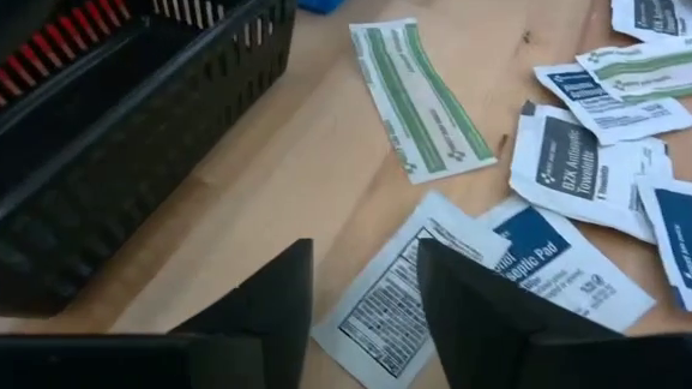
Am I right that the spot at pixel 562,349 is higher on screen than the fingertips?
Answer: No.
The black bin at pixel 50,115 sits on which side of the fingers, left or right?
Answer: Left.
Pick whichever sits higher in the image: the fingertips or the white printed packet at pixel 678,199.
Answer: The white printed packet at pixel 678,199.
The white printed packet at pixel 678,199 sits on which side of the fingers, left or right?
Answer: Right.
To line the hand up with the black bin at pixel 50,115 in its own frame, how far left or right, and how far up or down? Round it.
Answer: Left by 13 centimeters, up by 3 centimeters.
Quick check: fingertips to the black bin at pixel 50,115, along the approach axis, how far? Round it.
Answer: 6 centimeters.
